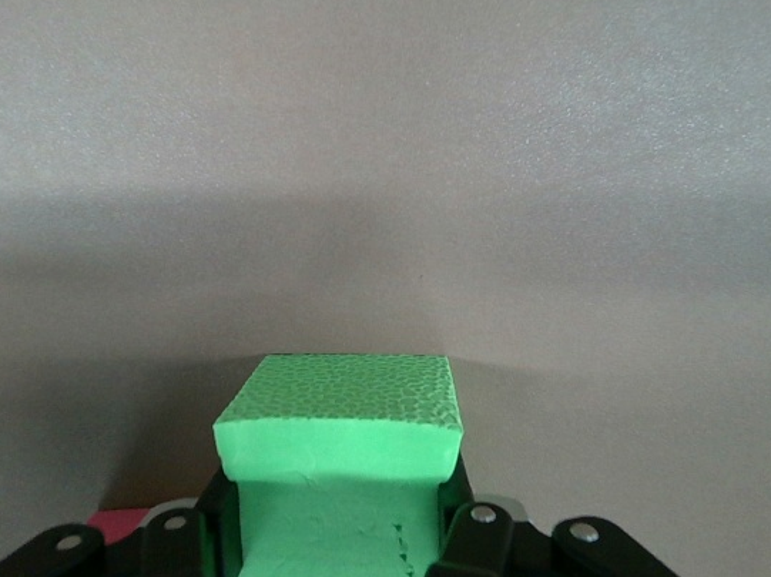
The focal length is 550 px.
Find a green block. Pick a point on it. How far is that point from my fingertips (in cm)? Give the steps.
Where the fingertips would meet: pixel (344, 466), depth ≈ 16.4 cm
Green block: pixel (338, 445), depth ≈ 12.7 cm
Forward = object depth - fingertip depth = 12.7 - 16.4 = -3.7 cm
Right of the fingertips ≈ 0.1 cm
Down from the fingertips ≈ -1.8 cm
Distance = √(forward² + right² + down²) = √((-3.7)² + 0.1² + (-1.8)²) = 4.1 cm
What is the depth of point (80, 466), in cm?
19.6
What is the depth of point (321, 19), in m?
0.168
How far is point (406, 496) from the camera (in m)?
0.128
